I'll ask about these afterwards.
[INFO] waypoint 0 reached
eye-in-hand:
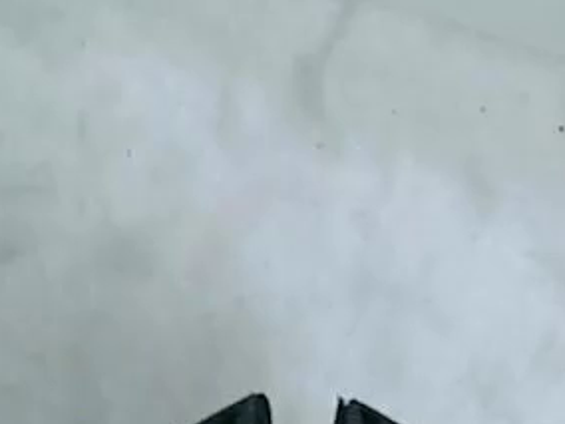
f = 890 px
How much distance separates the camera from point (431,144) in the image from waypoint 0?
It's about 0.178 m away.
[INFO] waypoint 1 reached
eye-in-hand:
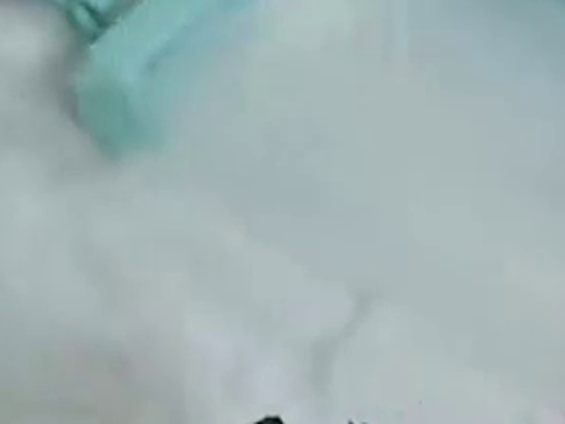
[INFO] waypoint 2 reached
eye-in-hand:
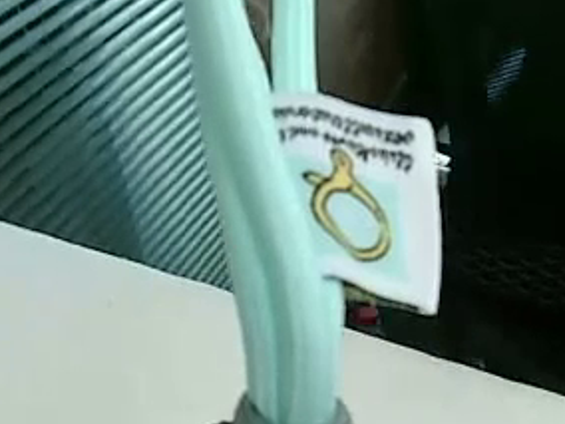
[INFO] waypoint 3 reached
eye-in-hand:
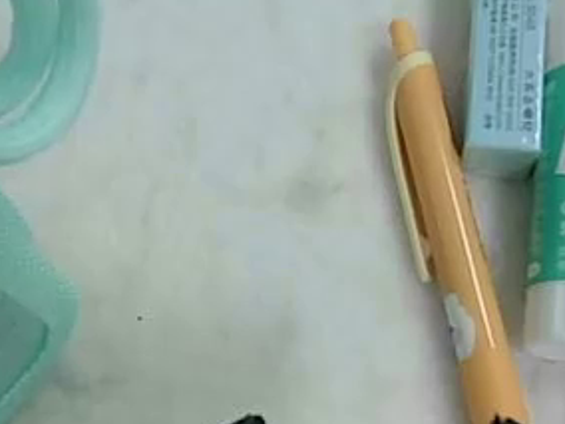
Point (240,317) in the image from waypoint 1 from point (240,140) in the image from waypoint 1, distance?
I get 0.041 m.
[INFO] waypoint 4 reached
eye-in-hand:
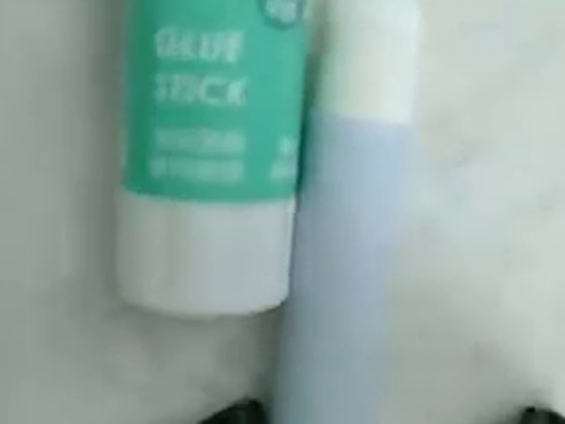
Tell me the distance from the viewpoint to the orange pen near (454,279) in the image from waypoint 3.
It's roughly 0.184 m from the lens.
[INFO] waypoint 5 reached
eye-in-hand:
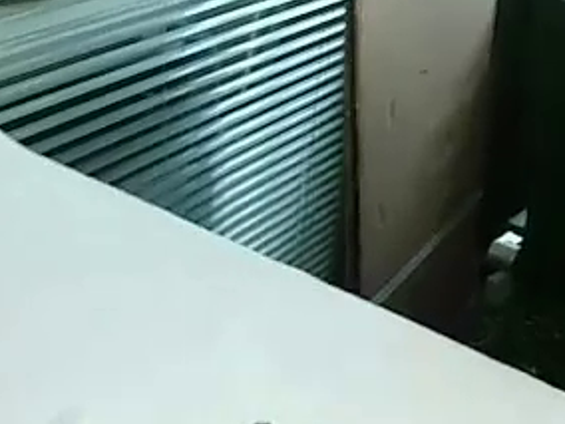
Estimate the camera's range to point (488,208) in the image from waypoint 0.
Looks like 0.175 m.
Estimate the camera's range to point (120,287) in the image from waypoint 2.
About 0.529 m.
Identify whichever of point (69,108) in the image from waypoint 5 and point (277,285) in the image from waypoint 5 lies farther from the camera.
Looks like point (69,108) in the image from waypoint 5.
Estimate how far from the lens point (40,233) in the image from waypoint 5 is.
Close to 0.583 m.
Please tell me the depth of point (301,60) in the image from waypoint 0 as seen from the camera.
I'd say 0.180 m.
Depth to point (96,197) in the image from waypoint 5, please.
Around 0.620 m.
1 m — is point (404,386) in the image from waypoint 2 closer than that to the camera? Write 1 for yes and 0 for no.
1
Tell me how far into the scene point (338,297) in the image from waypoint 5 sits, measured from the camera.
0.550 m, roughly.
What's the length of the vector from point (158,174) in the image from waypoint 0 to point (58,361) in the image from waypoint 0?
The distance is about 0.039 m.
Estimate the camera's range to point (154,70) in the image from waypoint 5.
It's about 1.068 m away.
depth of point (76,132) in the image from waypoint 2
Roughly 1.050 m.
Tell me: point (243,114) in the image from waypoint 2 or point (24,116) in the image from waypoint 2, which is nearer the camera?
Point (243,114) in the image from waypoint 2 is nearer.
